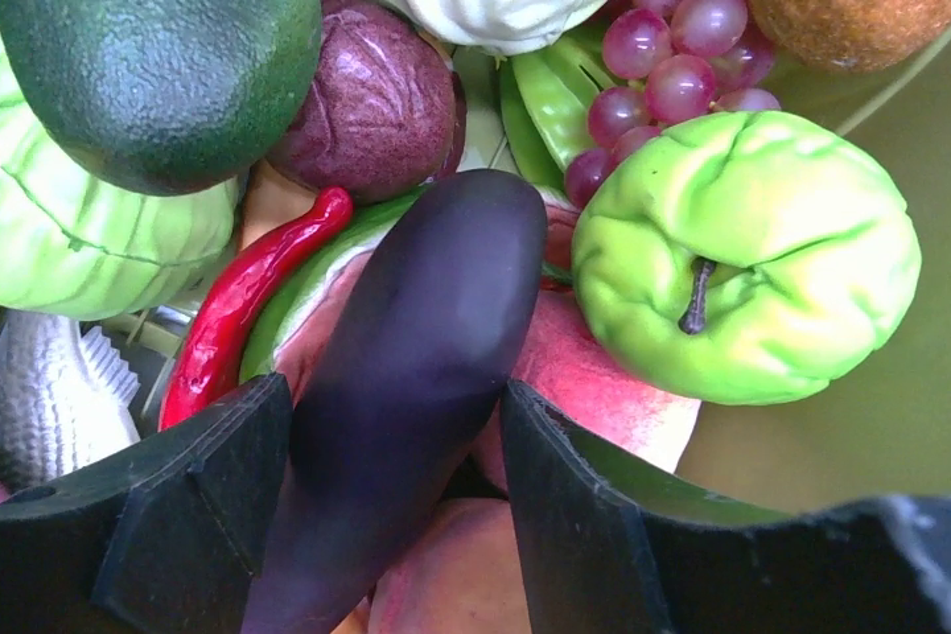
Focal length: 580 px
(1) How far must I push the gripper forward so the fingertips line up with the green fruit at (746,192)?
Solution: 8 mm
(2) Determine if the green fruit at (746,192) is positioned left of the end effector.
1. No
2. Yes
Solution: 1
(3) How big is the sideways gap from the hand to the purple eggplant, and which way?
Solution: Right: 5 mm
(4) From where this photo was taken, how far away is the purple eggplant?
1. 126 mm
2. 206 mm
3. 78 mm
4. 335 mm
Solution: 1
